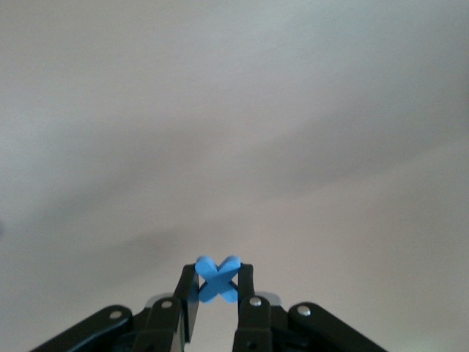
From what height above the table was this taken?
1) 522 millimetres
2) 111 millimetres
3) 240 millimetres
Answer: 3)
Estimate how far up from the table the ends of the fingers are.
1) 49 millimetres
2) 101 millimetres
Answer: 2)
